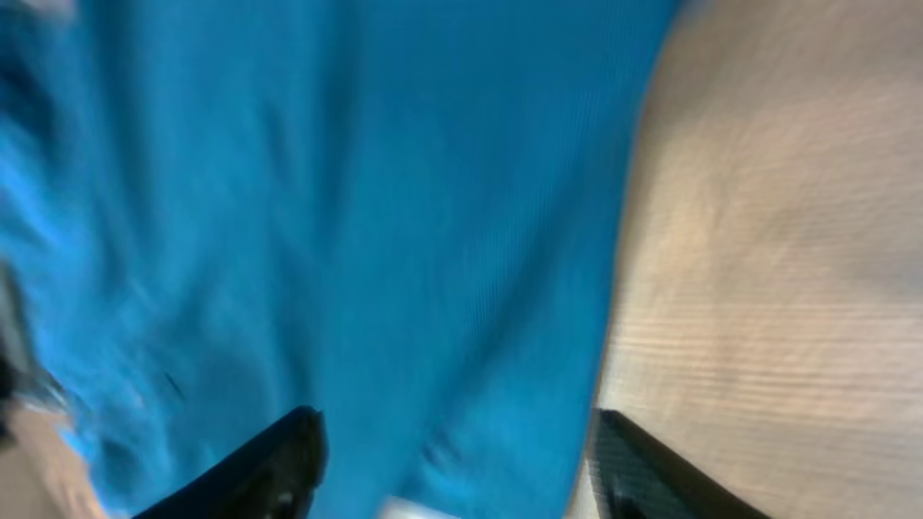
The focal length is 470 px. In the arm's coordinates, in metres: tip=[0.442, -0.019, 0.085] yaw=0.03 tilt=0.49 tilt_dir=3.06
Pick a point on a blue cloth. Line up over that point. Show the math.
Blue cloth: at (312, 175)
Spot straight below the gripper: (580, 266)
Offset right in the picture ≈ -0.132 m
Offset up in the picture ≈ 0.022 m
Picture right, in the arm's axes = (cos(yaw), sin(yaw)) = (cos(0.03), sin(0.03)) = (1.000, 0.030)
Picture up, in the arm's axes = (-sin(yaw), cos(yaw)) = (-0.030, 1.000)
Move = offset right · picture right + offset up · picture up = -0.132 · (1.000, 0.030) + 0.022 · (-0.030, 1.000) = (-0.133, 0.018) m
New position = tip + move = (0.442, -0.019) + (-0.133, 0.018) = (0.309, -0.001) m
Distance to move = √((-0.133)² + 0.018²) = 0.134 m
Lined up already (within 0.02 m)? 0.134 ≥ 0.02, so no
